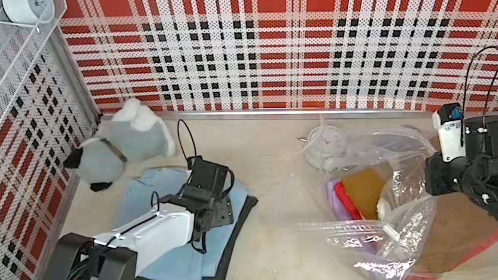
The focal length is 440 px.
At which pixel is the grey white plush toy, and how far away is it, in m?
(136, 131), 1.078 m
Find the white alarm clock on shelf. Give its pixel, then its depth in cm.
(25, 1), 81.1 cm
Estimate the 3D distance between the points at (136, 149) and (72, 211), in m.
0.211
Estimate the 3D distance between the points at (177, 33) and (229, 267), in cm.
58.1
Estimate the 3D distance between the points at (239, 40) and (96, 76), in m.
0.409
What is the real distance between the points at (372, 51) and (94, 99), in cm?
77.5
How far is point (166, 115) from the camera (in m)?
1.302
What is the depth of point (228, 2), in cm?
102.1
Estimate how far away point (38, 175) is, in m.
1.013
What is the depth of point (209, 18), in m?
1.058
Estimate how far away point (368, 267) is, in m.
0.781
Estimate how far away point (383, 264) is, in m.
0.790
